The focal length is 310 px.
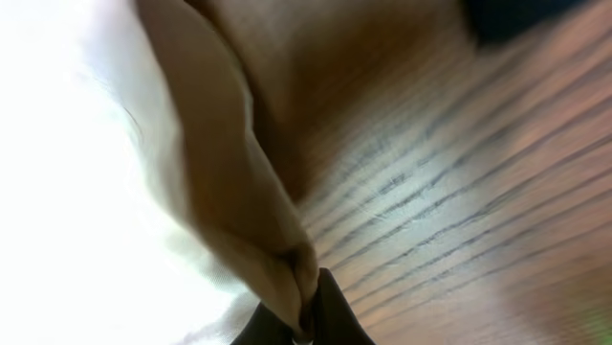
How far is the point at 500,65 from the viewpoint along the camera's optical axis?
0.088 metres

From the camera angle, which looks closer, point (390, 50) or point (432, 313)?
point (390, 50)

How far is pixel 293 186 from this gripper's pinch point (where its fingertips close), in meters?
0.036

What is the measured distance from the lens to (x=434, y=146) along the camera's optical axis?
0.334 ft

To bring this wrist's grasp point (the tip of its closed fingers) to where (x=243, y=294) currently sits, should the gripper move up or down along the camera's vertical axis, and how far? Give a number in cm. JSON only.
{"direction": "down", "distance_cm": 2.1}

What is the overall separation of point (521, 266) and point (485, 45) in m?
0.088

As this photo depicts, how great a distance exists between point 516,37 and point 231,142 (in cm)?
9.0

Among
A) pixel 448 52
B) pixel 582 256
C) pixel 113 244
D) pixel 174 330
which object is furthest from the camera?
pixel 174 330

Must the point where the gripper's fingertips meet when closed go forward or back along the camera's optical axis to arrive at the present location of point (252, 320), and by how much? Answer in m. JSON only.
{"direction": "back", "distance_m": 0.032}

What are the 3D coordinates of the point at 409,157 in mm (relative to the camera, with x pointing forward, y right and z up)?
(105, 36, 5)

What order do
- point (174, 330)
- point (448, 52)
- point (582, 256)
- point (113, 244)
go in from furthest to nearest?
point (174, 330), point (113, 244), point (582, 256), point (448, 52)

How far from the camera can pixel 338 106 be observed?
0.099 meters

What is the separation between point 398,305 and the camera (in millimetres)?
140

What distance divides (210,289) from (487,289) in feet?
0.392

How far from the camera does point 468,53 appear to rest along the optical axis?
0.087 metres

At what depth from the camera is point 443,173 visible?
10.6 centimetres

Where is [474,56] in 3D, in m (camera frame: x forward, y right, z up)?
(0.087, 0.049, 0.033)

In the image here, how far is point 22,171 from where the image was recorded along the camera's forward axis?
125mm

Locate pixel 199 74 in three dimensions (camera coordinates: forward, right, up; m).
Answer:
(0.096, -0.032, 0.030)

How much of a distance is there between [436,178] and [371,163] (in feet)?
0.076

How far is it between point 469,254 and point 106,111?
0.473ft

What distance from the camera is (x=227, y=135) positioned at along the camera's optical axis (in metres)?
0.105

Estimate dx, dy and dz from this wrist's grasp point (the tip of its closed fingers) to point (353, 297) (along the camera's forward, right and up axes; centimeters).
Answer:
(4.6, 2.3, -2.3)

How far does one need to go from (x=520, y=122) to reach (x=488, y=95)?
0.55 inches

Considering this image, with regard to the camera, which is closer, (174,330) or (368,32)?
(368,32)

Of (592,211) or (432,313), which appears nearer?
(592,211)

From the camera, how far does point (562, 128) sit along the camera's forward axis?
0.094 metres
